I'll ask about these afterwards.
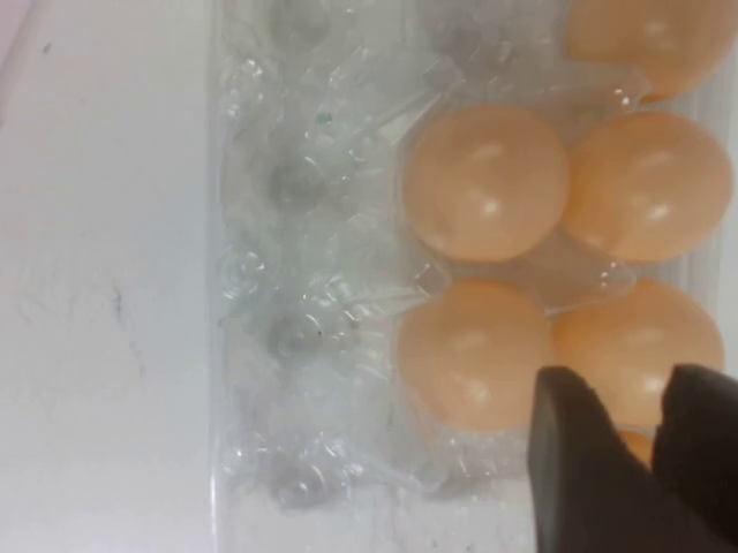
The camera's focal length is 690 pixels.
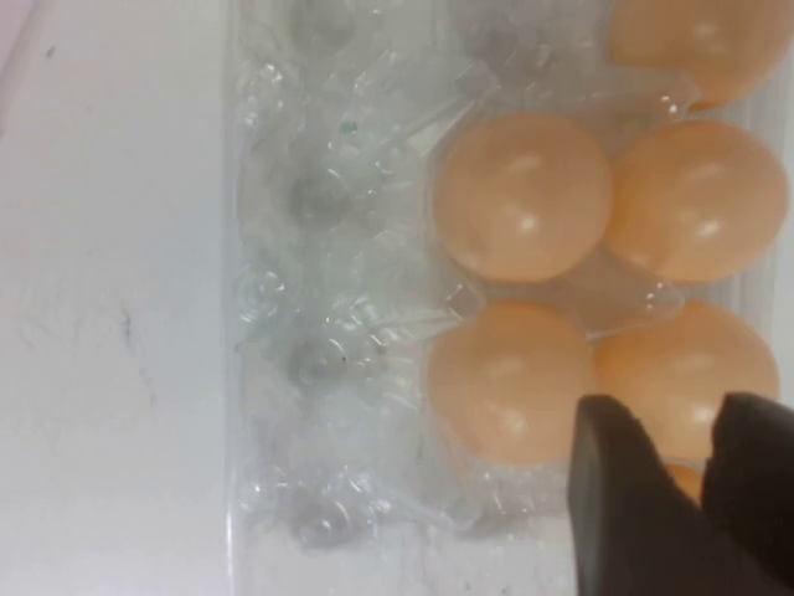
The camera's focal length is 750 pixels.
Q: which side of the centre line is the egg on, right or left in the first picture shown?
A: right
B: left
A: A
